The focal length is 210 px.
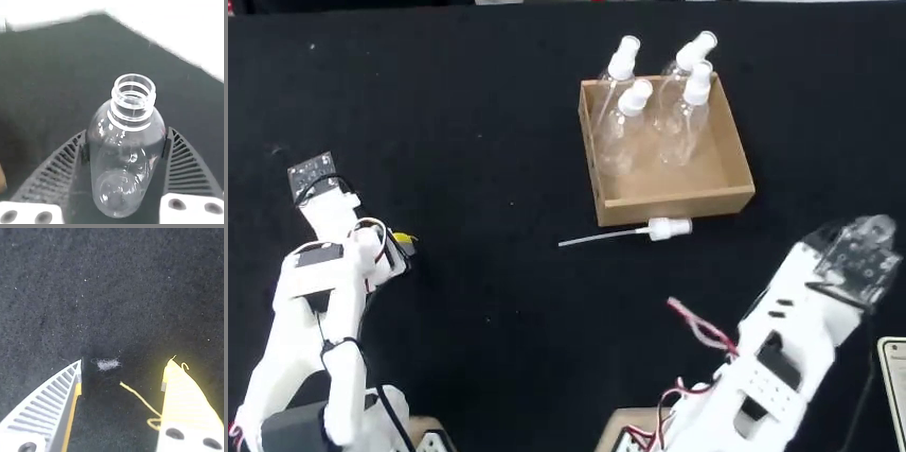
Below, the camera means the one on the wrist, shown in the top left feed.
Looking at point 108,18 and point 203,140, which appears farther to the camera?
point 108,18

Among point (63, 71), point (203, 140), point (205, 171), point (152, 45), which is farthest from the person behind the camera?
point (152, 45)

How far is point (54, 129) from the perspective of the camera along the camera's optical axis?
253 mm

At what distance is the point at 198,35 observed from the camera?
415 mm

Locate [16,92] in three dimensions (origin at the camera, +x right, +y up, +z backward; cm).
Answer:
(-13.2, 2.7, -29.5)

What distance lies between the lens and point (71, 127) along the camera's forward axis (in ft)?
0.84

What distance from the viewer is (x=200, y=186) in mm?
89

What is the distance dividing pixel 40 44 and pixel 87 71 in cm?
11.8

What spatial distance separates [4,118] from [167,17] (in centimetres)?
37.2

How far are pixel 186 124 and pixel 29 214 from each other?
9.29 inches

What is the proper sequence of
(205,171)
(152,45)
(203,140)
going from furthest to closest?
(152,45)
(203,140)
(205,171)

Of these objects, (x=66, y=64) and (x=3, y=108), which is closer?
(x=3, y=108)

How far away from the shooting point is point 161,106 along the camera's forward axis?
0.972 ft

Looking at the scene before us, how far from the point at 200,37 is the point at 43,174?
16.40 inches

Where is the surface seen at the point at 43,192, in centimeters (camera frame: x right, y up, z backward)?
(-2.8, -3.3, -8.9)

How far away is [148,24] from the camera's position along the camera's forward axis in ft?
1.59

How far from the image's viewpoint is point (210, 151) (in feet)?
0.81

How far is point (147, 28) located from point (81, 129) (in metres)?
0.34

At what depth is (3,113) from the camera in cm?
26.5

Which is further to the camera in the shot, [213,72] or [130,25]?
[130,25]

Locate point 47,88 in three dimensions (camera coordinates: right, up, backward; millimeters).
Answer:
(-93, 34, -306)

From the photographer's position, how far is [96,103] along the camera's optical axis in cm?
29.1

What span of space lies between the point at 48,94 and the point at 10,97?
0.05 m
